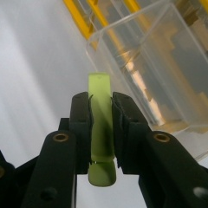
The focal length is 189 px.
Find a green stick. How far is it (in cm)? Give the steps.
Position in the image: (100, 99)
Edges: (101, 73), (101, 186)
Span in the image = 186 - 73 = 113 px
True span ~ 6.5 cm
Distance from the camera = focal length * true span / span in the image = 189 * 6.5 / 113 = 10.9 cm
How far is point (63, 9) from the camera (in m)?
0.460
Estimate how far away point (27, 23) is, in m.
0.447
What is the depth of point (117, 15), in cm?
28.6
